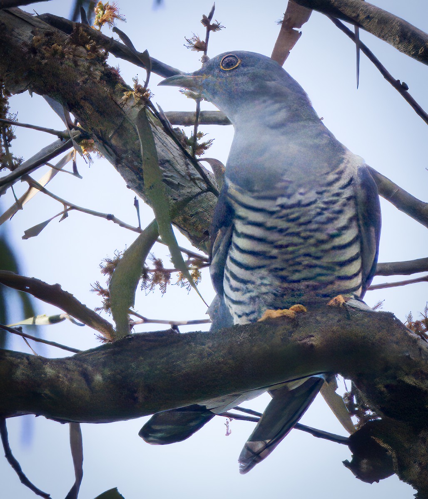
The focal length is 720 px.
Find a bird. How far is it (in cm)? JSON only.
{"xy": [277, 230], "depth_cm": 39.5}
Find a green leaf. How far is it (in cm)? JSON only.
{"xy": [160, 194], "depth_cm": 36.6}
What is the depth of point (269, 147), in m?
0.422
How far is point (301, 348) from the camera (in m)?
0.309
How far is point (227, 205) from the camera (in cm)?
41.5
